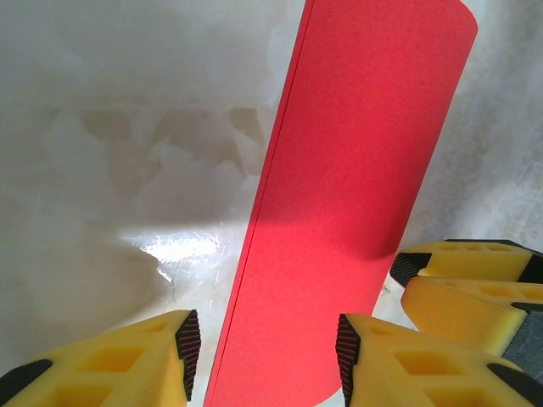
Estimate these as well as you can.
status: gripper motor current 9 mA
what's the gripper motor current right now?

9 mA

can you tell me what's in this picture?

a long red strip with rounded corners lies on a shiny, blotchy pale surface, with yellow and black gripper fingers reaching in from the bottom and right.

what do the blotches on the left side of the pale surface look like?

irregular tan or brownish patches

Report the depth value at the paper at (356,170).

~13.3 cm

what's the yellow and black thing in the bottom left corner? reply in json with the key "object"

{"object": "gripper finger"}

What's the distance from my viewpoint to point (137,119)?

~7.7 cm

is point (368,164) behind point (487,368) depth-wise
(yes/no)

yes

